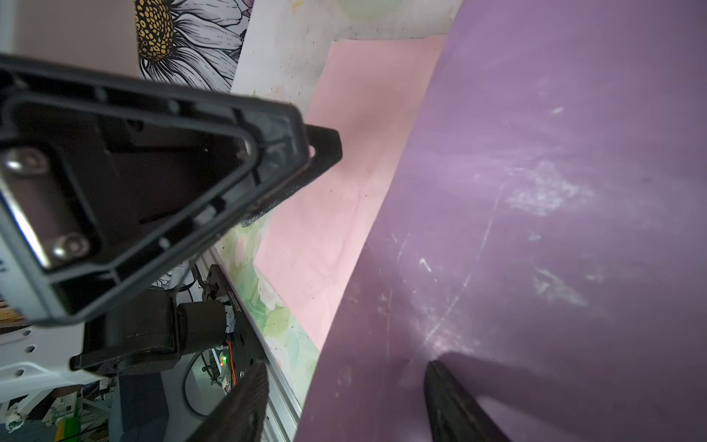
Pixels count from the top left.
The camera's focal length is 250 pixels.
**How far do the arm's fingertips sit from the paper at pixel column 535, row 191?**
About 3.3 inches.

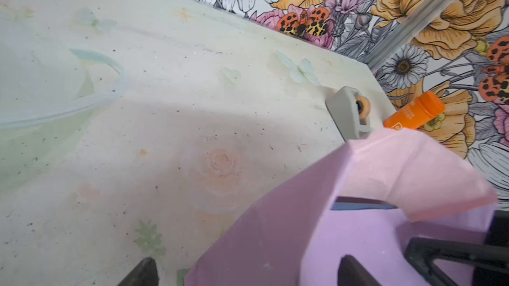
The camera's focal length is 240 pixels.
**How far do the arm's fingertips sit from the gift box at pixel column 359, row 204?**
About 4.2 inches.

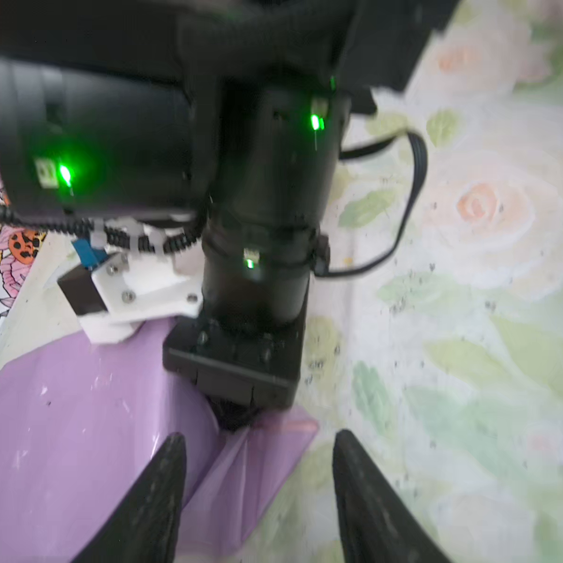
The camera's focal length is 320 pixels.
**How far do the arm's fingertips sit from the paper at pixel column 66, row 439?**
About 7.0 inches.

